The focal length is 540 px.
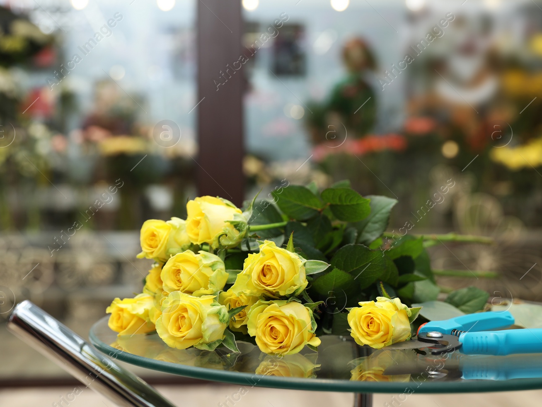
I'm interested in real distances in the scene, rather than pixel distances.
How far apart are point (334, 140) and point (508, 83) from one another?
2.95 ft

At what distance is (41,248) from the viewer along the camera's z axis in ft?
8.45

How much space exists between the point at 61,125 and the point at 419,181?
176cm

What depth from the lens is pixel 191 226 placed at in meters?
0.69

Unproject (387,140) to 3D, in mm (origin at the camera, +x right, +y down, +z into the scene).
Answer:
(567, -306, 2662)

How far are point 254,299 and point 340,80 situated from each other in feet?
7.08

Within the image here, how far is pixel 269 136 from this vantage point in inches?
104

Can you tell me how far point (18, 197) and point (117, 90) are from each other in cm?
71

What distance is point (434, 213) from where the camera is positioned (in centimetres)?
273

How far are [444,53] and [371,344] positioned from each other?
2395 mm

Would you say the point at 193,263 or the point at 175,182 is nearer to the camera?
the point at 193,263

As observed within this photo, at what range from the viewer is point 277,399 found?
7.88ft

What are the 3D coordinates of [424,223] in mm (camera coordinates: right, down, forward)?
(774, 103, 2756)

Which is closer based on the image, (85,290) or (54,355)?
(54,355)

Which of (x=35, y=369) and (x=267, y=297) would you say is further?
(x=35, y=369)

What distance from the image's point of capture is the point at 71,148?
2575 mm

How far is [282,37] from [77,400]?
6.34 ft

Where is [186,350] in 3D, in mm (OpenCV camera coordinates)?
(-97, 167, 608)

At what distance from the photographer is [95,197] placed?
259 centimetres

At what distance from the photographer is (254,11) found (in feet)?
8.52

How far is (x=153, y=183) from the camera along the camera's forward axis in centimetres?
262
